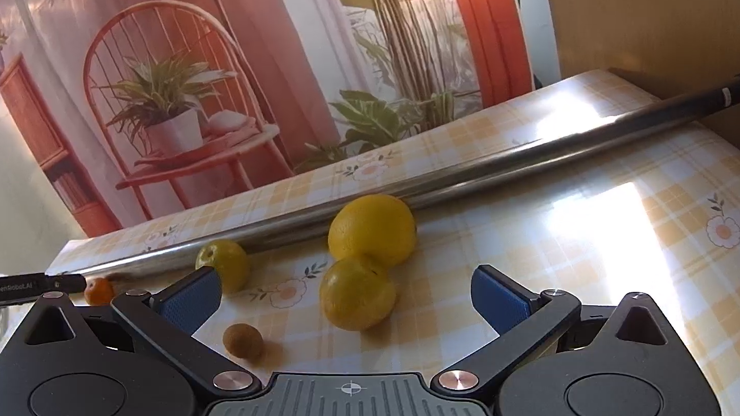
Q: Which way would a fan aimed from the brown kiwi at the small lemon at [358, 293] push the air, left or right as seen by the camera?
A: right
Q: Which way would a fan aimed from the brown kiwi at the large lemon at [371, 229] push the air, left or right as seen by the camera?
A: right
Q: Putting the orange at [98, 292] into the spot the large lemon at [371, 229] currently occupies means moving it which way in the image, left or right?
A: right
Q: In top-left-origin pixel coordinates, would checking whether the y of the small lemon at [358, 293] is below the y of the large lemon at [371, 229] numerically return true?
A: no
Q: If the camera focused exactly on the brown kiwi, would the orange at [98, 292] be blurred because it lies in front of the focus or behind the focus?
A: behind the focus
